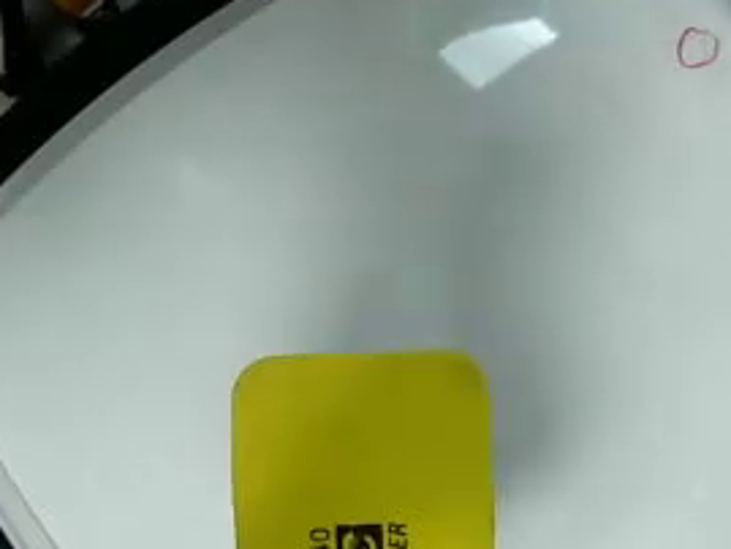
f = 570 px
Prompt: how far away is the point at (533, 398) from the point at (561, 104)
Measure in centimetres. Leave out the unit.
Response: 12.5

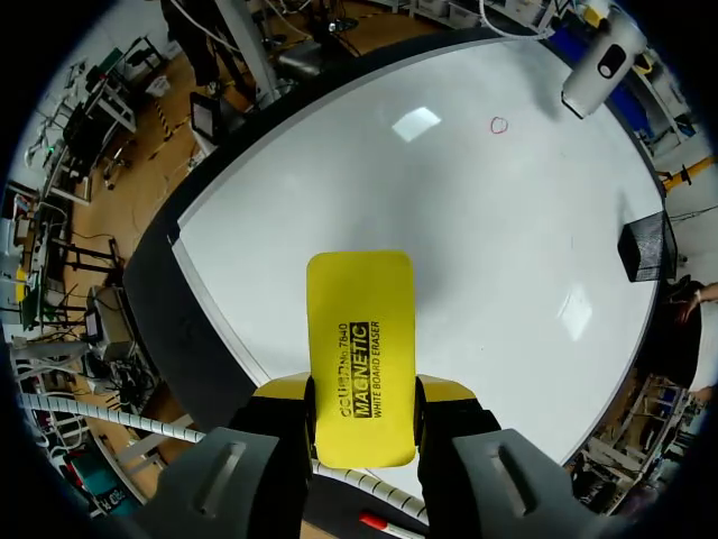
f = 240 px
Prompt: how far away is the point at (274, 177) from the eraser at pixel (359, 349)
Measure in centimetres. Leave out the unit.
Response: 19.1

